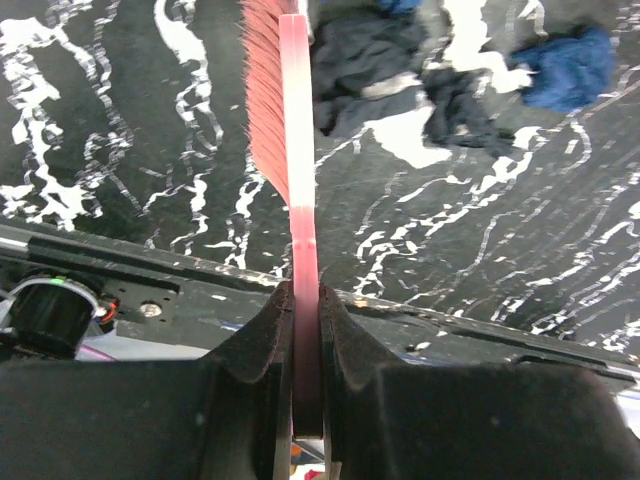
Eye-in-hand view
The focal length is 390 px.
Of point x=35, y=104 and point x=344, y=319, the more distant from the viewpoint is point x=35, y=104.
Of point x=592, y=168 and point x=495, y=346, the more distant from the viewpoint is point x=495, y=346.
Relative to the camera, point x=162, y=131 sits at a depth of 245mm.
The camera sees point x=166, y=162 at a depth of 262mm.
